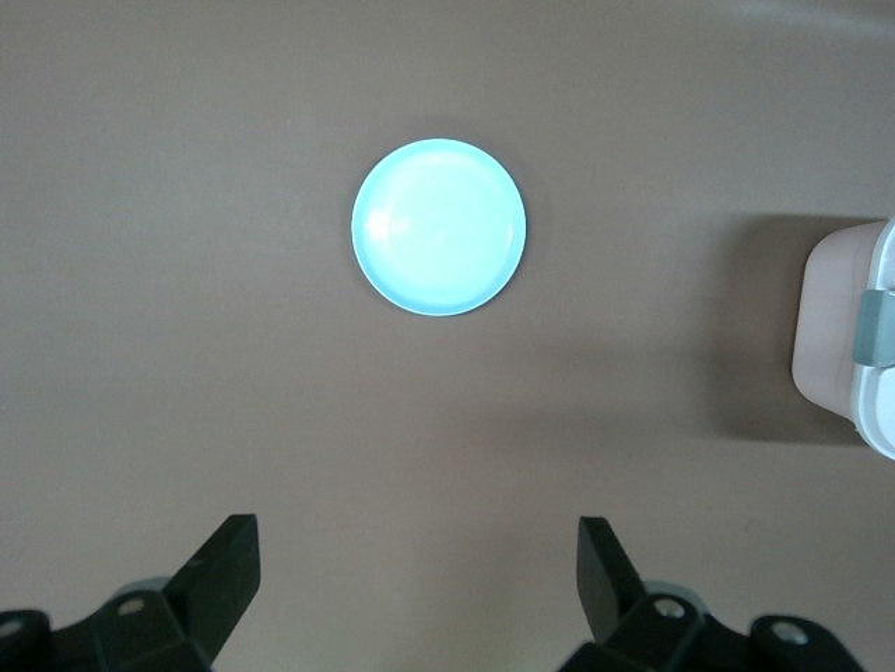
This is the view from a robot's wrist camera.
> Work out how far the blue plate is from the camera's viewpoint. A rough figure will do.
About 59 centimetres.
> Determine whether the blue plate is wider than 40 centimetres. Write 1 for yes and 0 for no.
0
